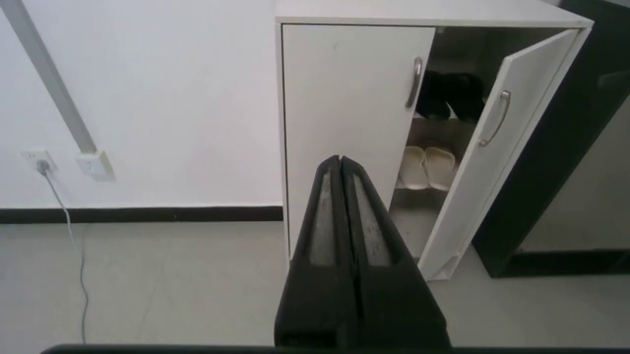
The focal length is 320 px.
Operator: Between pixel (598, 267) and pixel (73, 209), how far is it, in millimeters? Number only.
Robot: 1872
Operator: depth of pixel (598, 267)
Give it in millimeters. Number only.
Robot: 1127
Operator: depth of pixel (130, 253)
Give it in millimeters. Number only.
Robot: 1107
